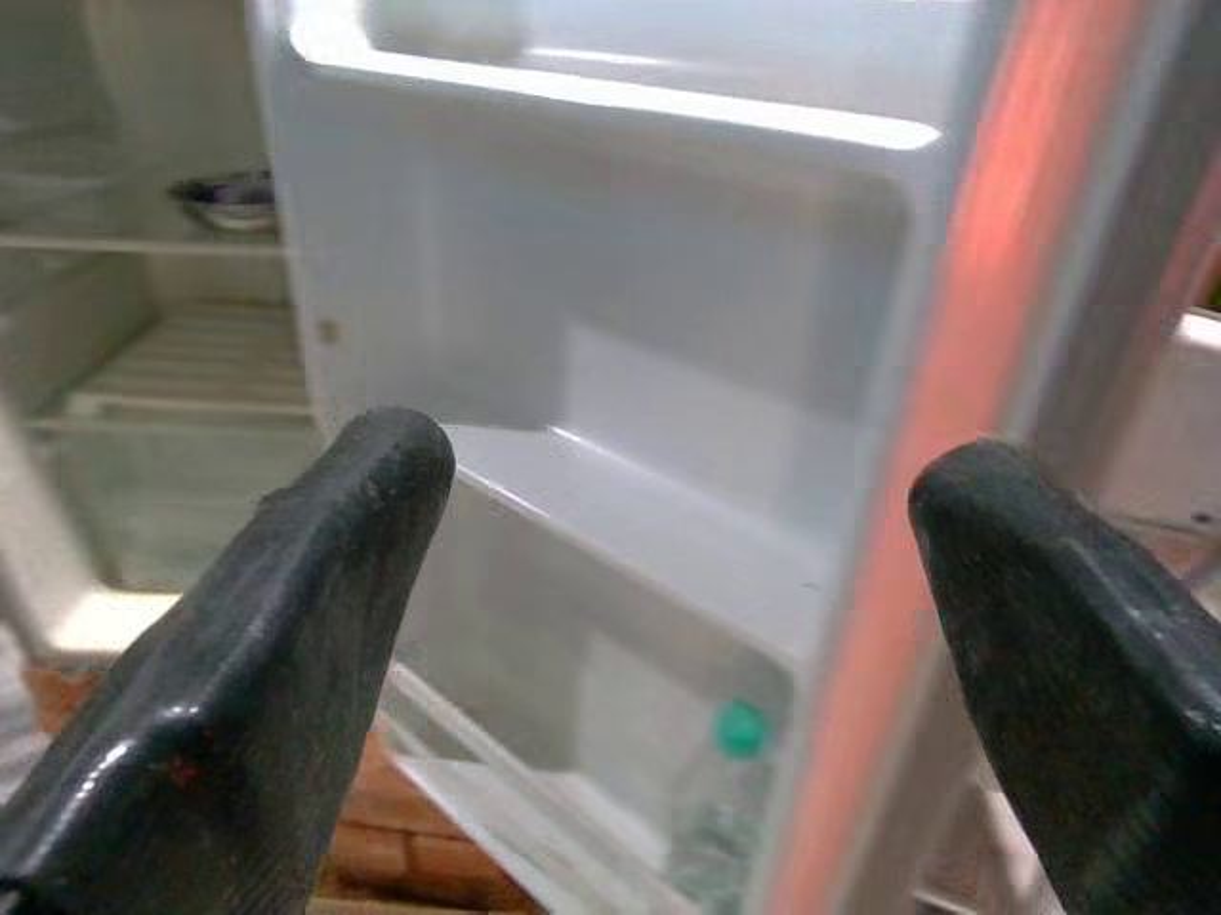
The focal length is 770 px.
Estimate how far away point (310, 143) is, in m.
0.40
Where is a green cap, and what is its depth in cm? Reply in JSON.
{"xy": [739, 729], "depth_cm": 43.8}
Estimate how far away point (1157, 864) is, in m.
0.06
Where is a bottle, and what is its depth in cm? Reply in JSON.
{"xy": [722, 790], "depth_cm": 48.3}
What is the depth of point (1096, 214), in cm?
19.4
